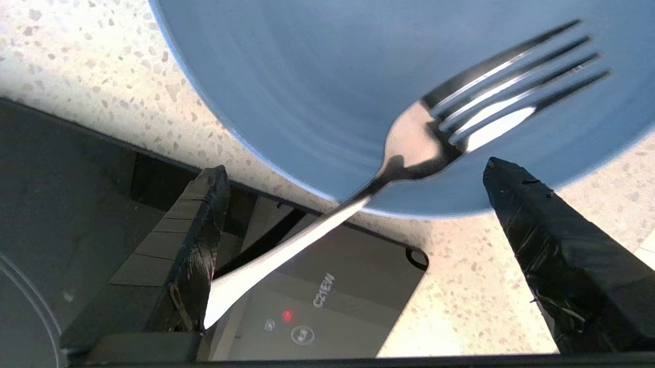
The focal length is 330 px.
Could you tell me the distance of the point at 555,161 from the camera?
0.123 metres

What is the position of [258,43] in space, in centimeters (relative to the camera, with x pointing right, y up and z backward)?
(-2.6, 5.6, -12.8)

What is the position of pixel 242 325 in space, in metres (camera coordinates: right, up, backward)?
(-0.045, -0.074, -0.178)

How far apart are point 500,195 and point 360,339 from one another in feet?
0.371

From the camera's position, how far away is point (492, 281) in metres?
0.172

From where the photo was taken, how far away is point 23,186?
0.157 meters

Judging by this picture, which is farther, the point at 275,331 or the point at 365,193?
the point at 275,331

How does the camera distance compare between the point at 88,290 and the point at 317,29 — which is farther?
the point at 88,290

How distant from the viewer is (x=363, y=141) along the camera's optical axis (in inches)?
5.46

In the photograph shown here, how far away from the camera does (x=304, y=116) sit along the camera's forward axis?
13.5cm

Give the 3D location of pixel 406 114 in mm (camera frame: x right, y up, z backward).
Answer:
(31, 29, -130)

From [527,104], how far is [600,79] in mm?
25

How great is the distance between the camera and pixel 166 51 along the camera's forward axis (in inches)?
5.50

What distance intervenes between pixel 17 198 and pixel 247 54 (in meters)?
0.135

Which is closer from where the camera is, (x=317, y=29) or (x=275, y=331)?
(x=317, y=29)

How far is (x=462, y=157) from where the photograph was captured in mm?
133

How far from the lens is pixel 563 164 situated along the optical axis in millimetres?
121

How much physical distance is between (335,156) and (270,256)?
61mm

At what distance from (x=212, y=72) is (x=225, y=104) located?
12 mm

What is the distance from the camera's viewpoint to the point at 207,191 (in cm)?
10.7
